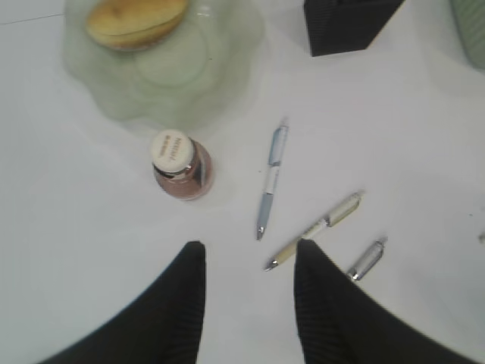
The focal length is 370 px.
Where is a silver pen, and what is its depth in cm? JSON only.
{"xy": [280, 134], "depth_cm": 44.0}
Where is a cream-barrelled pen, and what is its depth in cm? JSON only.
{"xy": [349, 205], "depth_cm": 43.3}
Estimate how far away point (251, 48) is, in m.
0.420
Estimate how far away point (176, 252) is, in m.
0.424
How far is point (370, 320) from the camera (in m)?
0.075
